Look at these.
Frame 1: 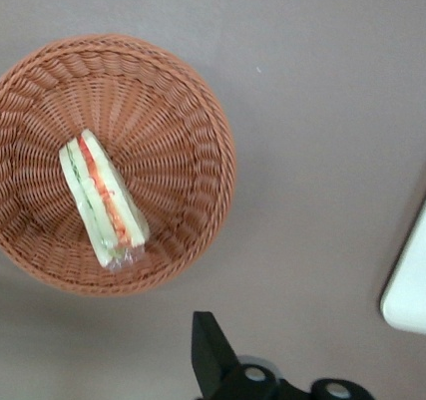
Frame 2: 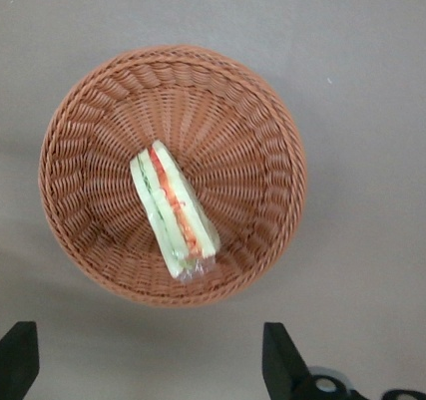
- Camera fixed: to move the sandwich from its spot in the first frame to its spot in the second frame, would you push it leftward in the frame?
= no
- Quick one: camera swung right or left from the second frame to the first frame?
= right
